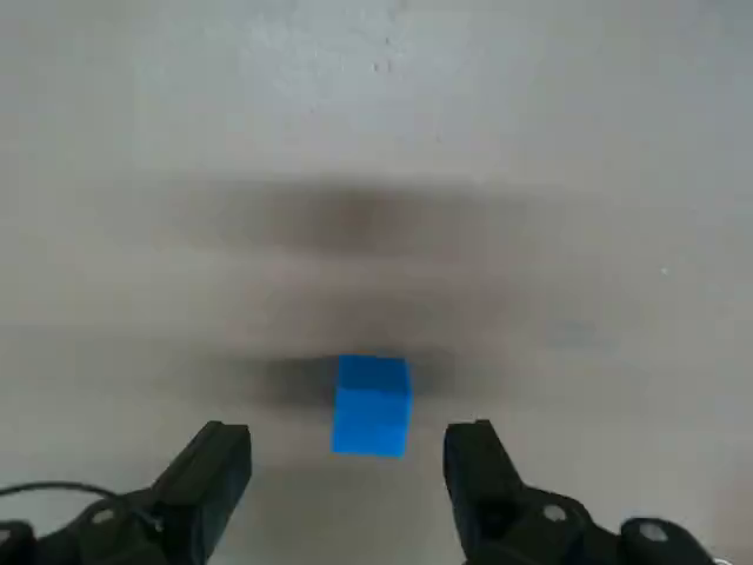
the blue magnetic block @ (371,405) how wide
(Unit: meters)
0.035 meters, roughly.
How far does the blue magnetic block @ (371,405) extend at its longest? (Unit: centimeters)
Probably 5.0 centimeters.
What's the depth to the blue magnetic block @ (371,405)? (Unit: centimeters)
Somewhere near 20.8 centimeters.
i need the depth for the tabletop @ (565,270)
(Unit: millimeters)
Roughly 231 millimeters.
